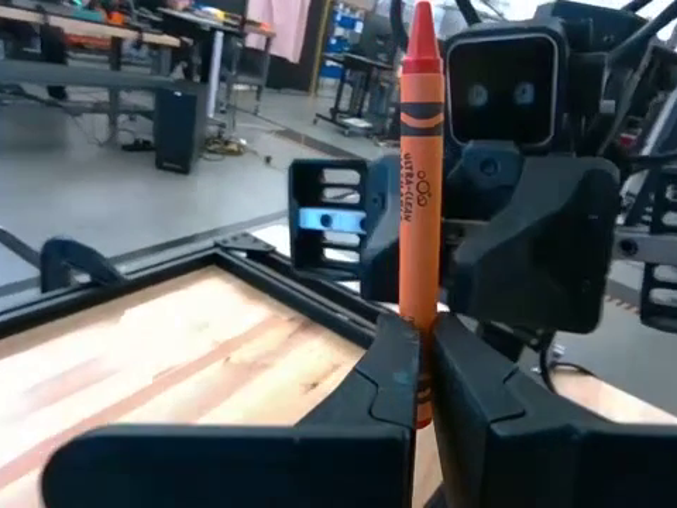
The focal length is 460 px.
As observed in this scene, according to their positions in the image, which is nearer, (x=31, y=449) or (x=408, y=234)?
(x=408, y=234)

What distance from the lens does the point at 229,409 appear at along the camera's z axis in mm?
401

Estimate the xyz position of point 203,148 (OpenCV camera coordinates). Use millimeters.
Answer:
(-1127, -887, 3982)

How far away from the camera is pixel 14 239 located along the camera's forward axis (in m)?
2.185

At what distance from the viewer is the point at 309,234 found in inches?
8.58

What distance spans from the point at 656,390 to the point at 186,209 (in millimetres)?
2812

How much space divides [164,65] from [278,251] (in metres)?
3.665

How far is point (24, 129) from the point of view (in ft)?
11.545

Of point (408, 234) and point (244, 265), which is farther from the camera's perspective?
point (244, 265)

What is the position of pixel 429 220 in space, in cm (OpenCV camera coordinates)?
(1.8, -0.7, 9.0)

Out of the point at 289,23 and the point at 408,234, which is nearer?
the point at 408,234

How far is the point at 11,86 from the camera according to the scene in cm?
356.7

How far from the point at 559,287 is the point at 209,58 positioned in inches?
176.50

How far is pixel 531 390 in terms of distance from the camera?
0.214ft

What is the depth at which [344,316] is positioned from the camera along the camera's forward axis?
547mm

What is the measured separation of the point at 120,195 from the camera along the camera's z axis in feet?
9.458

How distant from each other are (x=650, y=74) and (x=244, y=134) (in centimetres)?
484.9
